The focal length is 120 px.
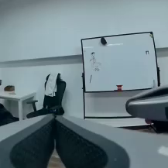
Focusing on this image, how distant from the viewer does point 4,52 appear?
2.241 m

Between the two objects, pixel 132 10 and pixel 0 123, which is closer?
pixel 0 123

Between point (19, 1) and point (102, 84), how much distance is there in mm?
2634

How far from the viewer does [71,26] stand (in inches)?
80.73

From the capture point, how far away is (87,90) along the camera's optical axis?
2.047 m

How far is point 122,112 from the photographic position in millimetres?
2247

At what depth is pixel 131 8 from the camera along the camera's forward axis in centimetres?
191.9

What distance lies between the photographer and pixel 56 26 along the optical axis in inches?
81.30

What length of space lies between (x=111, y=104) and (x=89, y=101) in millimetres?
410

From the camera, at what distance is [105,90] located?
6.629 feet

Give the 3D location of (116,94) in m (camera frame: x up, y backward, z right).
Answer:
(-0.201, -2.200, 0.585)

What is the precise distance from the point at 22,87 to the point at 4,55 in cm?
91.6

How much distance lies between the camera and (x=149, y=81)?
6.335ft

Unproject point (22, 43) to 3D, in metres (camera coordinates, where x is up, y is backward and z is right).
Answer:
(0.868, -2.171, -1.301)

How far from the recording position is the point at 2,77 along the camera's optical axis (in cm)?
243.4

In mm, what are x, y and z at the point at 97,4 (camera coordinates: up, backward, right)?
(1485, -1950, 329)

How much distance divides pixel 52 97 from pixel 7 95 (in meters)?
0.892

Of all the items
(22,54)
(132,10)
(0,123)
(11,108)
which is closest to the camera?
(0,123)

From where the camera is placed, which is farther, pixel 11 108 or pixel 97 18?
pixel 11 108

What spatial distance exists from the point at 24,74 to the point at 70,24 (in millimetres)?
1484

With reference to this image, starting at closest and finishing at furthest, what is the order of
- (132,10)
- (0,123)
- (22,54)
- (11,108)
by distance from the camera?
1. (0,123)
2. (132,10)
3. (22,54)
4. (11,108)

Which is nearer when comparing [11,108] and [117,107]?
[117,107]

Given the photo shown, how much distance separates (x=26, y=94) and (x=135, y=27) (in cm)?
242.4
